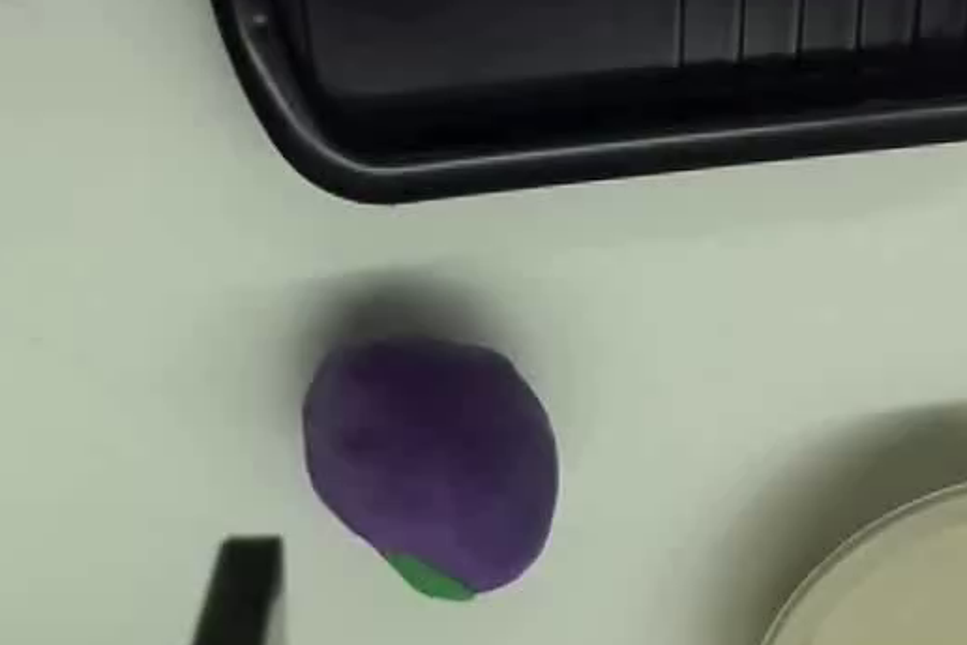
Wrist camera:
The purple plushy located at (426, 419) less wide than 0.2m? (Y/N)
Y
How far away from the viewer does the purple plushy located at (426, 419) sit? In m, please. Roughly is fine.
0.37m
